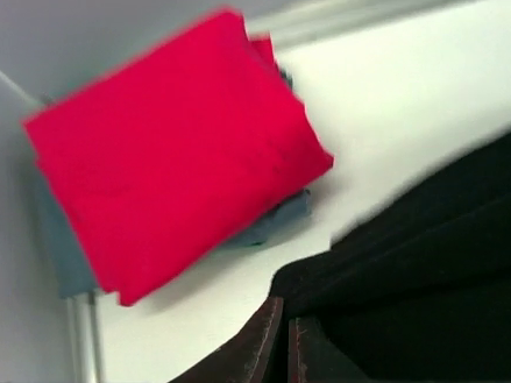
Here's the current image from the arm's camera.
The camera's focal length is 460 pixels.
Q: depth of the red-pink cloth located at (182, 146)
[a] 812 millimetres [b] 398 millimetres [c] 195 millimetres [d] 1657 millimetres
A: b
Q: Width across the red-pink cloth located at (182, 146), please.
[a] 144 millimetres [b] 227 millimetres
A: b
